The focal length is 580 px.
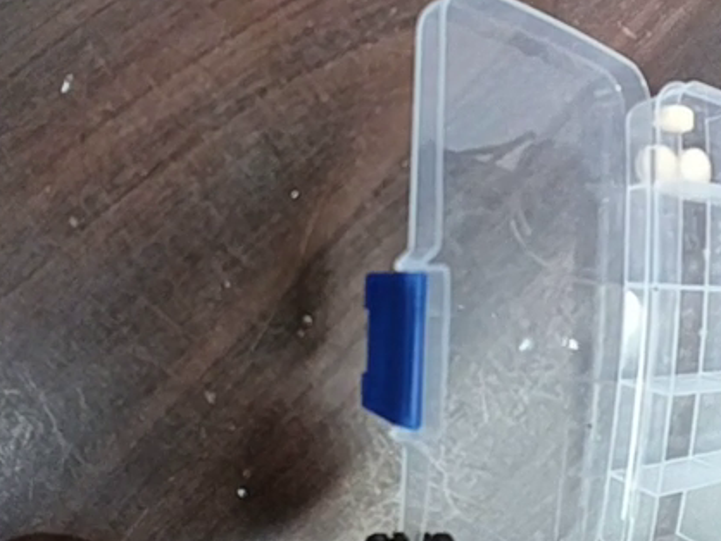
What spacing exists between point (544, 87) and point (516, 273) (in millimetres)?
44

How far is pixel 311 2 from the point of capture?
0.388 feet

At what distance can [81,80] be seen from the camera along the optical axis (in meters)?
0.11

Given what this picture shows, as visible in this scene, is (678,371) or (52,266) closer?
(52,266)

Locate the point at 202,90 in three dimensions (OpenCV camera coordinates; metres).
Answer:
(-0.033, -0.037, 0.113)

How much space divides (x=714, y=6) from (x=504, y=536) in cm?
16.7

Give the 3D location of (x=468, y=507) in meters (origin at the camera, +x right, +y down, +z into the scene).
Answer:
(0.023, 0.053, 0.120)

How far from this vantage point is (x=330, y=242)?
4.73 inches

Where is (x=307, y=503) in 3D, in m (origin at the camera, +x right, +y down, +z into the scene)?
(-0.012, 0.051, 0.120)

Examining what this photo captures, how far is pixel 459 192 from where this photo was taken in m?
0.12

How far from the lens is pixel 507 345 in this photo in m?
0.12

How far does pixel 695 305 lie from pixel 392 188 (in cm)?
8.5

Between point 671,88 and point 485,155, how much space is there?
0.05 m

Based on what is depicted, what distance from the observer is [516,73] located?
0.402ft

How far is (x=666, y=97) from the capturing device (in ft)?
0.40

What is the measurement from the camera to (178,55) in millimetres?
112

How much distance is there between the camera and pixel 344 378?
0.397 ft

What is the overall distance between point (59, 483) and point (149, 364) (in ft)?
0.11

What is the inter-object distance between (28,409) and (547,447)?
4.53 inches

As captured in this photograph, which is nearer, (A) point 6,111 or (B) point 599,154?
(A) point 6,111

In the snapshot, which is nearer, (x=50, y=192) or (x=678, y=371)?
(x=50, y=192)
